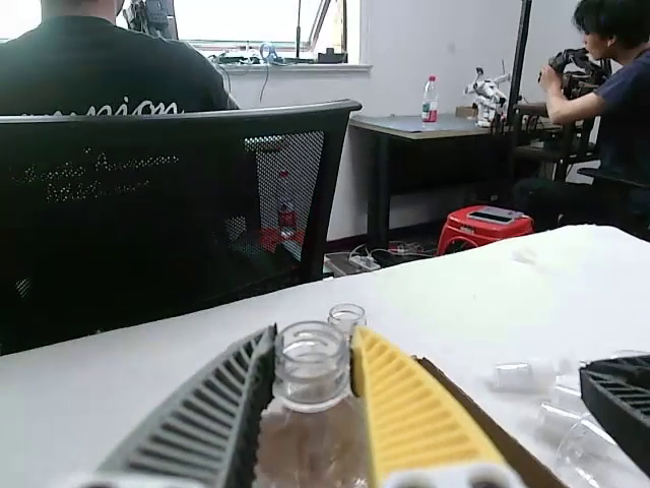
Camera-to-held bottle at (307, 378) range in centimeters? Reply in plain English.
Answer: Maybe 11.9 cm.
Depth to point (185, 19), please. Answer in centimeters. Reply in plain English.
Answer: Close to 211.0 cm.
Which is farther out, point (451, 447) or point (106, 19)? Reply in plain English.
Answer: Probably point (106, 19).
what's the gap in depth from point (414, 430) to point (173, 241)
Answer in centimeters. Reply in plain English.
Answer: 55.6 cm behind.
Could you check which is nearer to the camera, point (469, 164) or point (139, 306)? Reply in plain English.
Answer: That's point (139, 306).
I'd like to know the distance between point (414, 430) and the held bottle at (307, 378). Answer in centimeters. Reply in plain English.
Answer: Around 3.7 cm, point to point.
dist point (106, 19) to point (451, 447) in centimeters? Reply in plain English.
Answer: My estimate is 80.1 cm.
